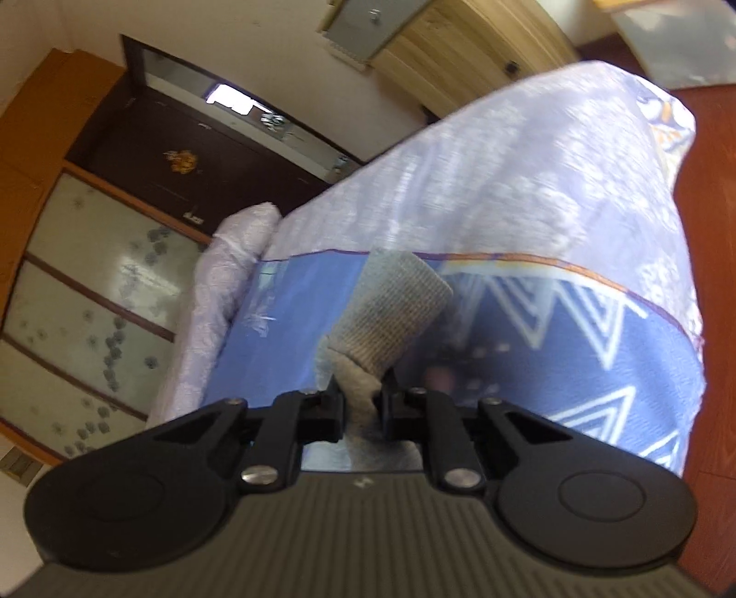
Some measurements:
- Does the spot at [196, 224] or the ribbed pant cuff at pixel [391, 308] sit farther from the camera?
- The spot at [196, 224]
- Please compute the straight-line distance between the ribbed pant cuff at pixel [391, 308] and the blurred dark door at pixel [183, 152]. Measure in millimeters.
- 2862 millimeters
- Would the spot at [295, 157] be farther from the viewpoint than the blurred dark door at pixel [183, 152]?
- Yes
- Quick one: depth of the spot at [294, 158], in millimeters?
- 2784 millimeters
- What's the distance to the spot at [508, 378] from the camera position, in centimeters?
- 15 centimeters
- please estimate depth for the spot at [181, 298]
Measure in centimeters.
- 212 centimeters
